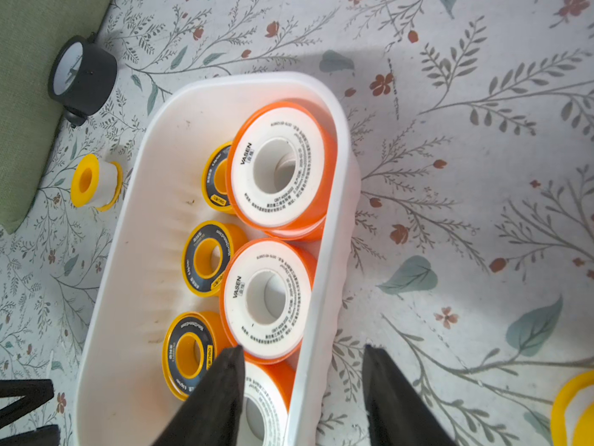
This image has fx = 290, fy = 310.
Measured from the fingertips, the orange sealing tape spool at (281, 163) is 11.4 cm away.
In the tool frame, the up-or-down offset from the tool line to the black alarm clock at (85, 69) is 6.8 cm up.
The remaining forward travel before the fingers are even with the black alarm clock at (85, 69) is 32.4 cm.
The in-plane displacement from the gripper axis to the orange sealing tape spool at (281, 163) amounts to 1.4 cm to the left and 2.8 cm up.
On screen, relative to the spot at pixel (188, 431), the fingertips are higher.
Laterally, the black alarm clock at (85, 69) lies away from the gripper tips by 27.4 cm to the left.
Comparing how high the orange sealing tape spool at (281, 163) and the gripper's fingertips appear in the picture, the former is higher.
